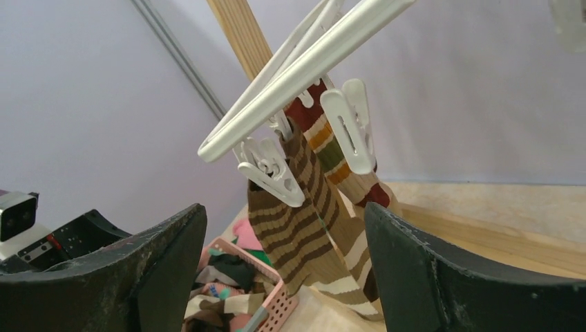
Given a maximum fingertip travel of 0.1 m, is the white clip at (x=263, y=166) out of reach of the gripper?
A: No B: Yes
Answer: A: No
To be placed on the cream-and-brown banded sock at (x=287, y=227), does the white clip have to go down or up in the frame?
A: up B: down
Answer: B: down
